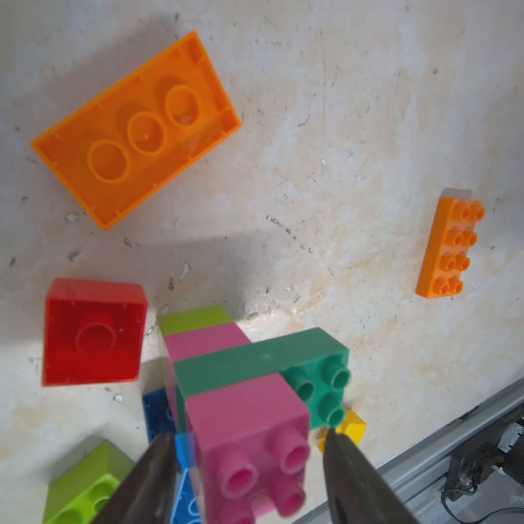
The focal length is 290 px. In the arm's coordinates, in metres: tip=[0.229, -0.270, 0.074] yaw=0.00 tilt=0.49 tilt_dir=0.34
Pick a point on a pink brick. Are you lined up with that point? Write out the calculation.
Pink brick: pixel (245, 421)
Spot straight below the gripper: (244, 443)
Gap right in the image ≈ -0.005 m
Gap up in the image ≈ 0.020 m
Image right, in the arm's axes = (cos(yaw), sin(yaw)) = (cos(0.00), sin(0.00)) = (1.000, 0.000)
Image up, in the arm's axes = (-sin(yaw), cos(yaw)) = (0.000, 1.000)
Move = gap right × image right + gap up × image up = -0.005 × (1.000, 0.000) + 0.020 × (0.000, 1.000) = (-0.005, 0.020) m
Target = tip + move = (0.229, -0.270) + (-0.005, 0.020) = (0.224, -0.250) m
Distance to move = √((-0.005)² + 0.020²) = 0.021 m
Lined up (within 0.02 m)? 0.021 ≥ 0.02, so no
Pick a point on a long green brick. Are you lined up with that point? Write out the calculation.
Long green brick: pixel (268, 362)
Spot straight below the gripper: (244, 443)
Gap right in the image ≈ 0.013 m
Gap up in the image ≈ 0.020 m
Image right, in the arm's axes = (cos(yaw), sin(yaw)) = (cos(0.00), sin(0.00)) = (1.000, 0.000)
Image up, in the arm's axes = (-sin(yaw), cos(yaw)) = (0.000, 1.000)
Move = gap right × image right + gap up × image up = 0.013 × (1.000, 0.000) + 0.020 × (0.000, 1.000) = (0.013, 0.020) m
Target = tip + move = (0.229, -0.270) + (0.013, 0.020) = (0.242, -0.250) m
Distance to move = √(0.013² + 0.020²) = 0.024 m
Lined up (within 0.02 m)? 0.024 ≥ 0.02, so no
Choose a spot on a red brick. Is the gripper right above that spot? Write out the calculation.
Red brick: pixel (94, 332)
Spot straight below the gripper: (244, 443)
Gap right in the image ≈ -0.039 m
Gap up in the image ≈ 0.027 m
Image right, in the arm's axes = (cos(yaw), sin(yaw)) = (cos(0.00), sin(0.00)) = (1.000, 0.000)
Image up, in the arm's axes = (-sin(yaw), cos(yaw)) = (0.000, 1.000)
Move = gap right × image right + gap up × image up = -0.039 × (1.000, 0.000) + 0.027 × (0.000, 1.000) = (-0.039, 0.027) m
Target = tip + move = (0.229, -0.270) + (-0.039, 0.027) = (0.190, -0.243) m
Distance to move = √((-0.039)² + 0.027²) = 0.047 m
Lined up (within 0.02 m)? 0.047 ≥ 0.02, so no
